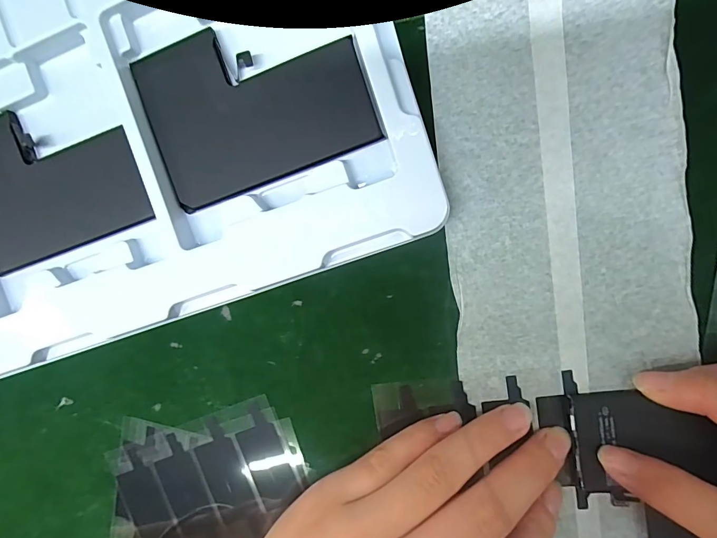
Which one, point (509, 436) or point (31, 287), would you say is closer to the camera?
point (509, 436)

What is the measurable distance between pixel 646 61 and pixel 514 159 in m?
0.06

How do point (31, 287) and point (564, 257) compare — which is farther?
point (31, 287)

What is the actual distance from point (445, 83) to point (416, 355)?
11.1cm

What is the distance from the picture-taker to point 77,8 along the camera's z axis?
164 mm

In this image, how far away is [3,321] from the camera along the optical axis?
18.4cm

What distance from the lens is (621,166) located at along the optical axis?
0.509 ft

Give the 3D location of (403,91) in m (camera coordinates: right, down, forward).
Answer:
(0.017, -0.067, 0.153)

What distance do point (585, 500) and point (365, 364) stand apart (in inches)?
4.18

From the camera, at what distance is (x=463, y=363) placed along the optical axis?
6.69 inches

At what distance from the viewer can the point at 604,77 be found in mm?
153

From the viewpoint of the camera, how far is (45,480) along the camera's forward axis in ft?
0.67

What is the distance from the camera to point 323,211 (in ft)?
0.52

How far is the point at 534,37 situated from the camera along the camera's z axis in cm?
15.5

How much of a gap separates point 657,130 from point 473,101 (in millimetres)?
69

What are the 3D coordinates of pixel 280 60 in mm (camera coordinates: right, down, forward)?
(-32, -85, 166)

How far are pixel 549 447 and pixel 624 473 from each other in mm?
26

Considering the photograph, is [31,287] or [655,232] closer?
[655,232]

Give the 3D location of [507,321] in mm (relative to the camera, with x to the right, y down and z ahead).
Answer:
(61, 21, 166)

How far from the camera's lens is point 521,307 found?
0.17 metres

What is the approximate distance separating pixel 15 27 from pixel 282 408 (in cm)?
19.6
